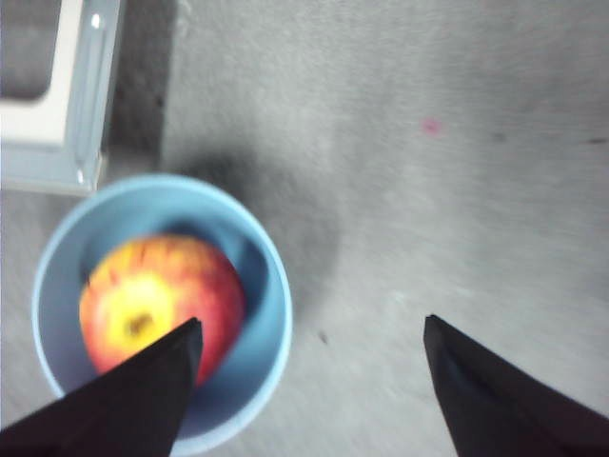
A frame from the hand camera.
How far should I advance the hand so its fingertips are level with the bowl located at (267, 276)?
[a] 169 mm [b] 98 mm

b

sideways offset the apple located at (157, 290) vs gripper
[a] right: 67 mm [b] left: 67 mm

b

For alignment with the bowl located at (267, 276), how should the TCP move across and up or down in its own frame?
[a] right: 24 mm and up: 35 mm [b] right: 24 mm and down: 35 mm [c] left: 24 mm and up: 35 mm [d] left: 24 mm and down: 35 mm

d

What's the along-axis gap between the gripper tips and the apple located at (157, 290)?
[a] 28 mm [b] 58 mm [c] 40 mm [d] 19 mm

b

